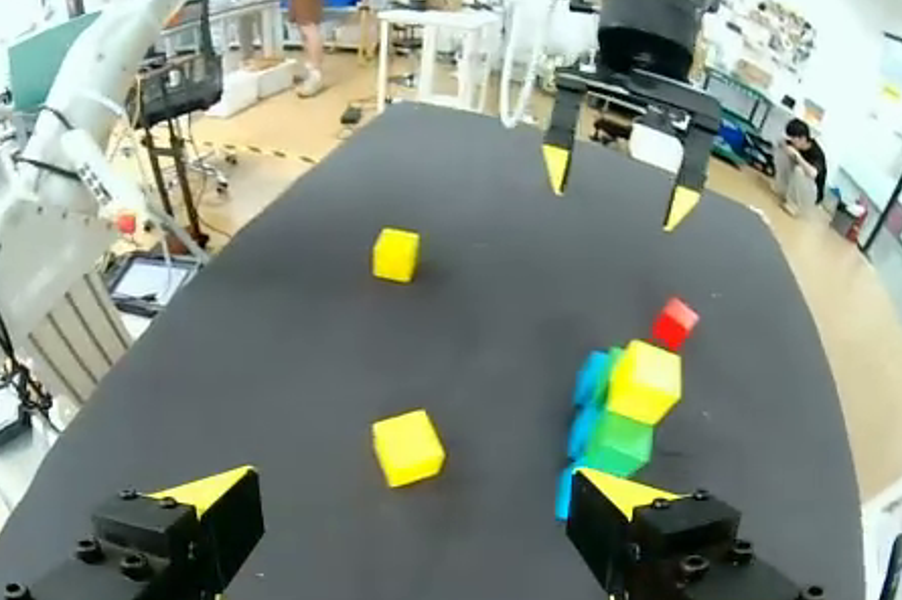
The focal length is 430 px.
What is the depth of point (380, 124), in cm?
58.9
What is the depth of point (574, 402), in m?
0.29
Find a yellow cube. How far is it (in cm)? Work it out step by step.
Position in the image: (406, 440)
Edge pixels: (377, 458), (437, 438)
Apparent size = √((437 − 377)² + (458 − 438)²) = 63 px
Actual size ≈ 3.4 cm
Distance = focal length × actual size / apparent size = 430 × 3.4 / 63 = 23.2 cm
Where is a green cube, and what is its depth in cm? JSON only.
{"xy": [617, 448], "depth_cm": 20.3}
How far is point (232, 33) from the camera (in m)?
2.80
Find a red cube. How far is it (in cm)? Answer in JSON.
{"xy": [675, 319], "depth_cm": 32.2}
